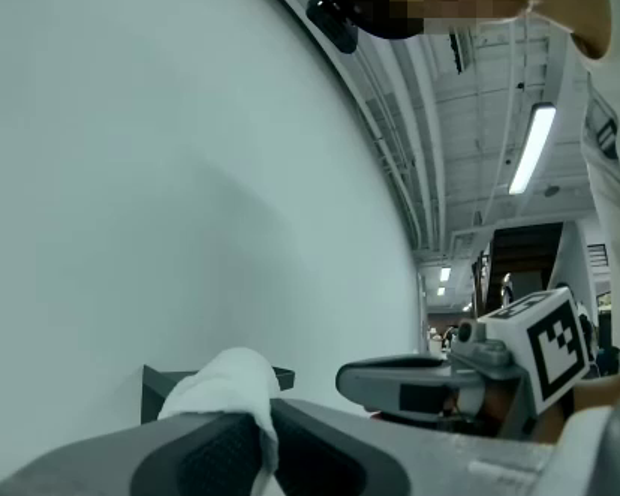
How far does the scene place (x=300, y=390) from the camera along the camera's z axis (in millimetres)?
429

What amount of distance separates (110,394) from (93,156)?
26.2cm

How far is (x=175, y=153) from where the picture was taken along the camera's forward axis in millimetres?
271

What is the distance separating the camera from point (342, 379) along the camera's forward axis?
0.506 feet

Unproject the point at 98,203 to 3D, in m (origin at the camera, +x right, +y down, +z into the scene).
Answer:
(-0.215, -0.056, 0.172)

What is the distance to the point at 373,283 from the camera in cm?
105.1

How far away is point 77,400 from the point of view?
0.110 metres

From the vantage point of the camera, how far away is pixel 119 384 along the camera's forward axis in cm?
15.1

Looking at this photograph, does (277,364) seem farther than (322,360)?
No

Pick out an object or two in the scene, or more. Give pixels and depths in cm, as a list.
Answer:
- roll (223,390): 7.7 cm
- holder (157,387): 15.6 cm

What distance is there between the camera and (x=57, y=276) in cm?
12.6

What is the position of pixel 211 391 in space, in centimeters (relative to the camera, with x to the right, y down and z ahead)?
(-3.8, 5.9, 7.5)

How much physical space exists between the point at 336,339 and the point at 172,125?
0.619 meters

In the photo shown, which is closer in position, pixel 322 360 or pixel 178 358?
pixel 178 358

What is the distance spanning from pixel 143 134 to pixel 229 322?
28.9 cm

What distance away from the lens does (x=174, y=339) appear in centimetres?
22.1

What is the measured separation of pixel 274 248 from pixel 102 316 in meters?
0.315

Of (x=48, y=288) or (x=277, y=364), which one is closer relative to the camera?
(x=48, y=288)
